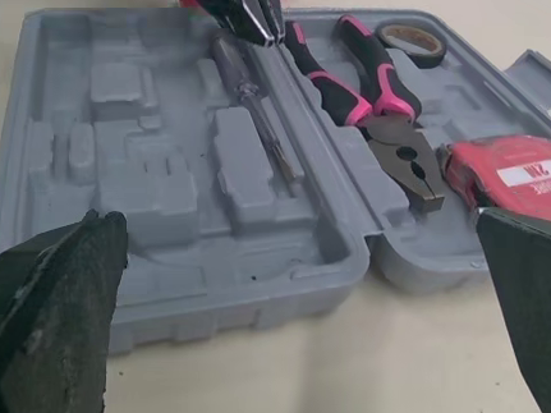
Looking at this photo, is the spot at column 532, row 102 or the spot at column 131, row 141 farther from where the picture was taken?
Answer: the spot at column 532, row 102
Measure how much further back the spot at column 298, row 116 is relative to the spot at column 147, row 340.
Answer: about 0.070 metres
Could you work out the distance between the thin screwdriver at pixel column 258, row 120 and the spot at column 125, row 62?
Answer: about 0.080 metres
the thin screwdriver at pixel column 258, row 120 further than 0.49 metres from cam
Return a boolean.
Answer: false
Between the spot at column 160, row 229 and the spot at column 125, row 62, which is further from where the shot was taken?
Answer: the spot at column 125, row 62
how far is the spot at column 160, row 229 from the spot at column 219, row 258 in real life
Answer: about 0.023 metres
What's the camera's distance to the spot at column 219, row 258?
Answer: about 0.170 metres
